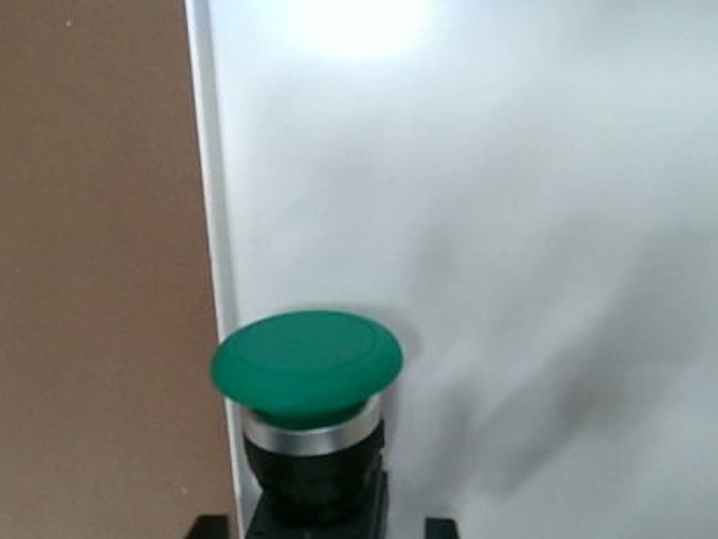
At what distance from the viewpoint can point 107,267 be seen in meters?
0.253

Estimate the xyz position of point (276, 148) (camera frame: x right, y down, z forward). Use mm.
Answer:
(-24, -35, 202)

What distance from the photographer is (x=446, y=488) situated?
0.733 ft

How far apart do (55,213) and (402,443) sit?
15.0cm

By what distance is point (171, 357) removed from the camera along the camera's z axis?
0.852 ft

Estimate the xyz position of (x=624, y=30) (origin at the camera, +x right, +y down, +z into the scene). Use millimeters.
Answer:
(70, -63, 181)

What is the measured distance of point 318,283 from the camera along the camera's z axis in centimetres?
21.1

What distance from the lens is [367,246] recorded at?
0.675ft

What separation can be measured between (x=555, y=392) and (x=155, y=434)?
0.158m

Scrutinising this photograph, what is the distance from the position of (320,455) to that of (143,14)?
0.510ft

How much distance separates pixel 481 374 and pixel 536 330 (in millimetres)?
22

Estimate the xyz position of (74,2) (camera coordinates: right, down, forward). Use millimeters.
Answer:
(-93, -87, 230)

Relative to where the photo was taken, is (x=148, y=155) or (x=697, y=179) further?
(x=148, y=155)

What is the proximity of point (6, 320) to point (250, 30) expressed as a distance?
0.154 meters

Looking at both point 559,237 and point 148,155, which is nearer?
point 559,237

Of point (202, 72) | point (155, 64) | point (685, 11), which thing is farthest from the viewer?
point (155, 64)

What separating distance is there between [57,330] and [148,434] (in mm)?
54

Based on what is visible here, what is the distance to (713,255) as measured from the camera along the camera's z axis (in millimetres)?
192

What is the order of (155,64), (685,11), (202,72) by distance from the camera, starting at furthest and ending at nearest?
(155,64), (202,72), (685,11)

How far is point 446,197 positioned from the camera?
198mm

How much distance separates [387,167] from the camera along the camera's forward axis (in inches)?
7.83

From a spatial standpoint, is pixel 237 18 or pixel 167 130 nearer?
pixel 237 18

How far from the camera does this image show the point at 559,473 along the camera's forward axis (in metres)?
0.217
